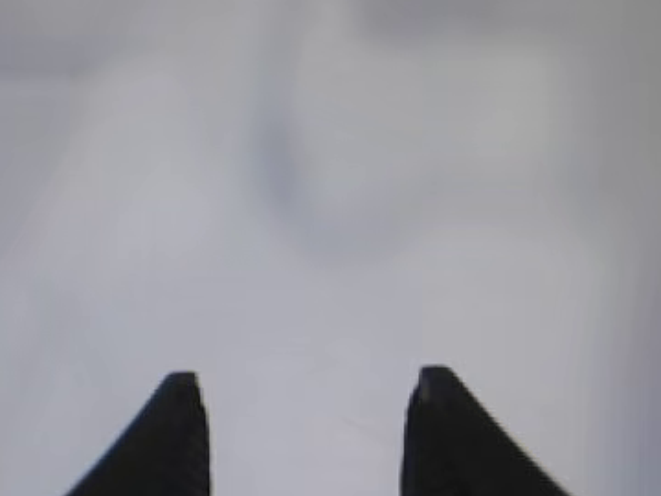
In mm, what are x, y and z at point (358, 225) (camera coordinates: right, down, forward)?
(9, -8, 296)

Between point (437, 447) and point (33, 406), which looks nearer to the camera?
point (437, 447)

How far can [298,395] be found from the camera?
0.31 meters

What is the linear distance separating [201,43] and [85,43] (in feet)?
0.13

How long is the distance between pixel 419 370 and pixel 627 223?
0.08 metres

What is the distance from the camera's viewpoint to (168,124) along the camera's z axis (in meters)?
0.30

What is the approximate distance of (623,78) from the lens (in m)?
0.28

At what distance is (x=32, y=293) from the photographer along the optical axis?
31.1cm

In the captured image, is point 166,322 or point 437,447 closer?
point 437,447

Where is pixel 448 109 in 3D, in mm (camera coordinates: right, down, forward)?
(38, -45, 288)

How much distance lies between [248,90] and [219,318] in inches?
3.04

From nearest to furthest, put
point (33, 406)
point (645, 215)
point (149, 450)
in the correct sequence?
point (149, 450) < point (645, 215) < point (33, 406)

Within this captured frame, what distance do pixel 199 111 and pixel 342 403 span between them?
4.28 inches

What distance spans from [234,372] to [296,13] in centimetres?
12.1

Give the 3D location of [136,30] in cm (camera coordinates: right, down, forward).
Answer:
(-6.4, -7.2, 29.5)

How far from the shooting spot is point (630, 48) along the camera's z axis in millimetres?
280

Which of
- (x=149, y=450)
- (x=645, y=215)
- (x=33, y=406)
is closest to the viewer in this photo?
(x=149, y=450)

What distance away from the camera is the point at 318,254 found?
0.980 feet

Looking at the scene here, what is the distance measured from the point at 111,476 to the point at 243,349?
21.6cm

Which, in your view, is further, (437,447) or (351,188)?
(351,188)

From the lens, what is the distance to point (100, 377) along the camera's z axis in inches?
12.29

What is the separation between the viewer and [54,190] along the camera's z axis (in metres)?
0.30

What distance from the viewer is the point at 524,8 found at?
0.923 feet
